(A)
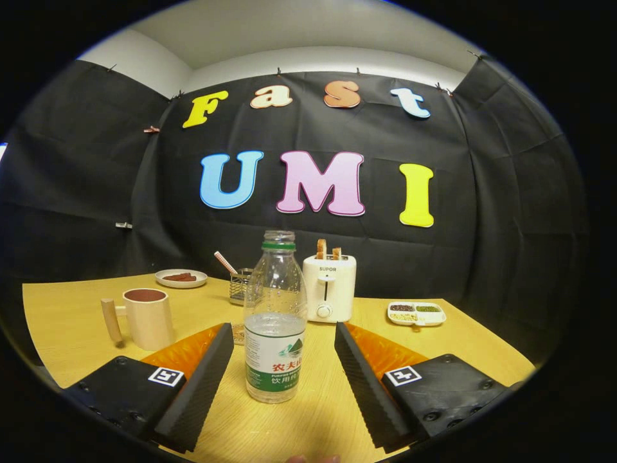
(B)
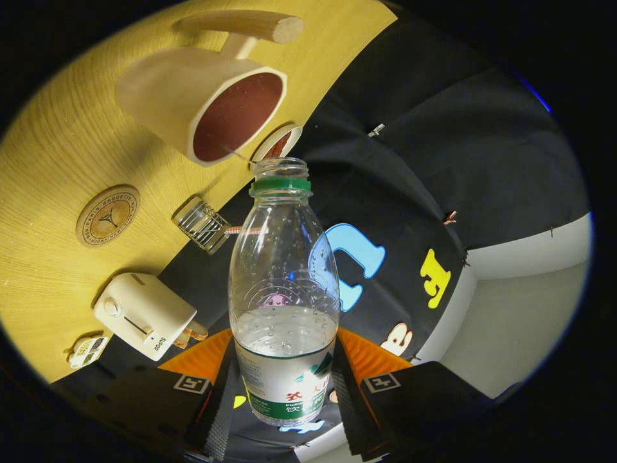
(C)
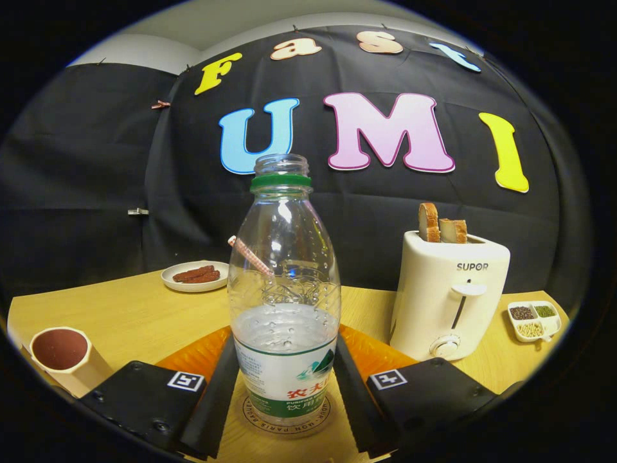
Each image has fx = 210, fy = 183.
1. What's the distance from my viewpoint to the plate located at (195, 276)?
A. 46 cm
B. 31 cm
A. 46 cm
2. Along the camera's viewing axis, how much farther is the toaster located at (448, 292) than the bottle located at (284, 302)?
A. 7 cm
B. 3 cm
A. 7 cm
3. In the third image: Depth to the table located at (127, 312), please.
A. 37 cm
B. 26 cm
B. 26 cm
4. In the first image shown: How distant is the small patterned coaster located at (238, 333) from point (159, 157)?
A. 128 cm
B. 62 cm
A. 128 cm
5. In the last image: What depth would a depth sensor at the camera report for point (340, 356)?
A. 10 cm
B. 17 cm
A. 10 cm
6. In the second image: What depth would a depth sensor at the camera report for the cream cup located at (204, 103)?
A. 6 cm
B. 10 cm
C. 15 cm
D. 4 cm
A. 6 cm
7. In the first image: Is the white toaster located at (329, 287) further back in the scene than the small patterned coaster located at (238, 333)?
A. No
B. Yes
B. Yes
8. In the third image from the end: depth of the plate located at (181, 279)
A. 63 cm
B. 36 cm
A. 63 cm
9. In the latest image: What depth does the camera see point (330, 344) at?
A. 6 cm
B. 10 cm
B. 10 cm
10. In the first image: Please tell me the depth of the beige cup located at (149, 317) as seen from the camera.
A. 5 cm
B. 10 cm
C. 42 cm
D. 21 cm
D. 21 cm
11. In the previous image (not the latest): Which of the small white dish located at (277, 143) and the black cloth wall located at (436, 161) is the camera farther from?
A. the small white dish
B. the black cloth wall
B. the black cloth wall
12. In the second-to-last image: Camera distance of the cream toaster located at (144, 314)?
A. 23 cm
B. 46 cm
A. 23 cm
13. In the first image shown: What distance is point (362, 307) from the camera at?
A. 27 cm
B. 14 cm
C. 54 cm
C. 54 cm
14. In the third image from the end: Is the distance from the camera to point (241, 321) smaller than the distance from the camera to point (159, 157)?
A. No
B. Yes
B. Yes
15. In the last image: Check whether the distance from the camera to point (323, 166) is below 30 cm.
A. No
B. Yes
A. No
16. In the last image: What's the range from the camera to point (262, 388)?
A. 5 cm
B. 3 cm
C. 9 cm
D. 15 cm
C. 9 cm
